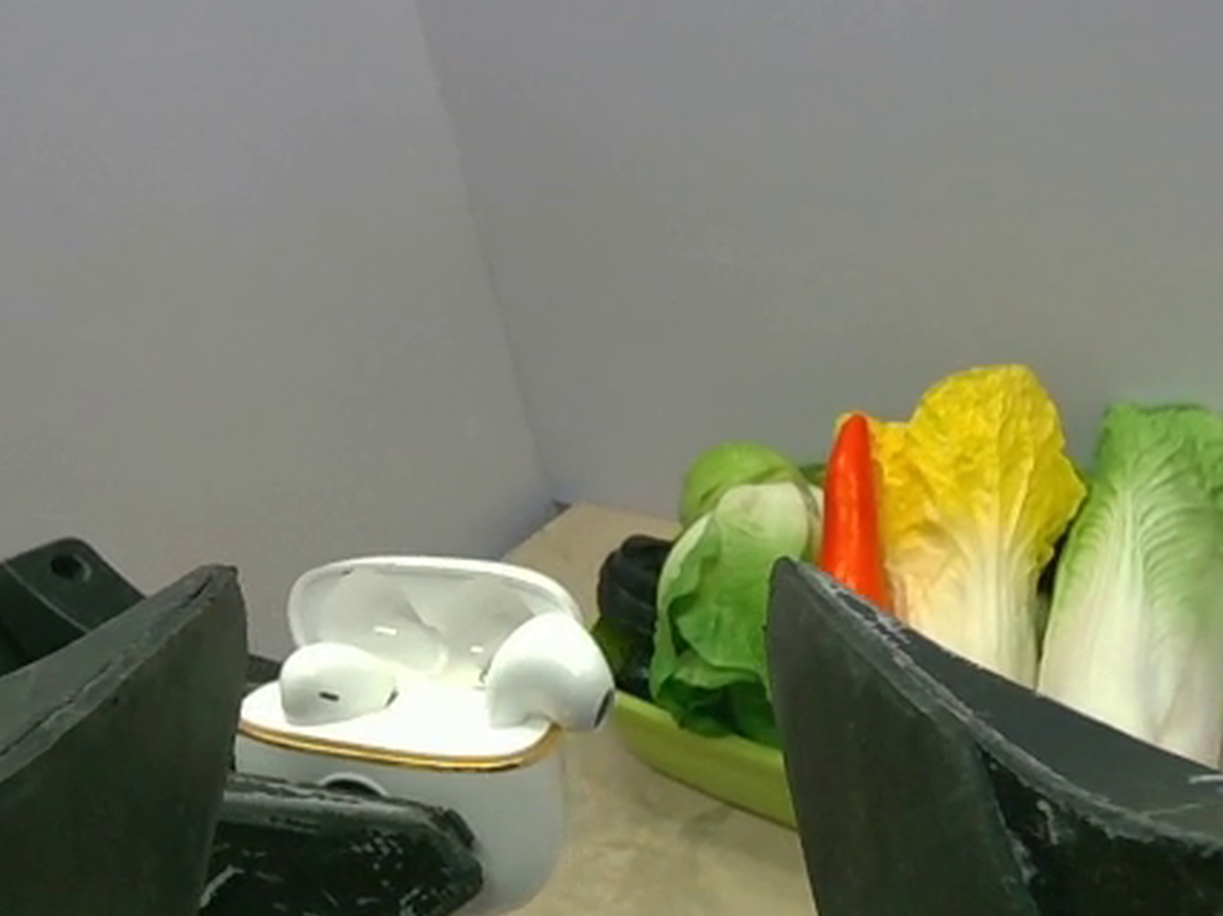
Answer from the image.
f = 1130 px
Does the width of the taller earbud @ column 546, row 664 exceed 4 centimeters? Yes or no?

no

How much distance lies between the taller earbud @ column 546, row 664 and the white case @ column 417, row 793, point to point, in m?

approximately 0.025 meters

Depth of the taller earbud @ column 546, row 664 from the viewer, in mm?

approximately 158 millimeters

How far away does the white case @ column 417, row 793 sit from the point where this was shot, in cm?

approximately 15.8 centimeters

